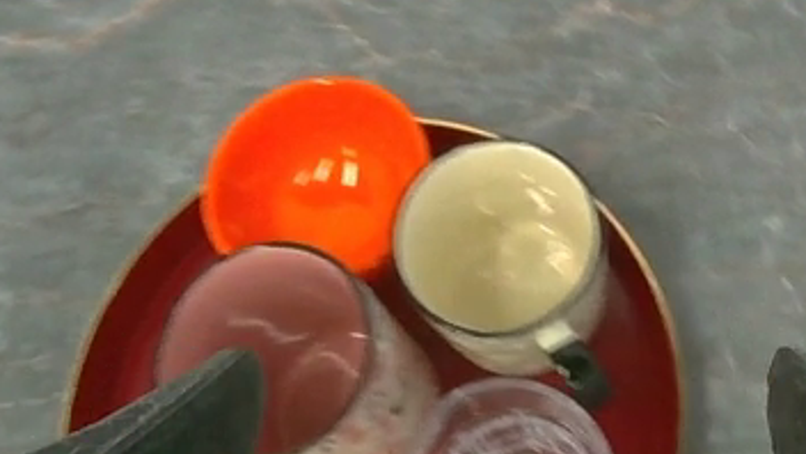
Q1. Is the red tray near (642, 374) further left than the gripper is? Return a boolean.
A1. false

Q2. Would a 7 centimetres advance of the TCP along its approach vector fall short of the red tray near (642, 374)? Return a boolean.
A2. true

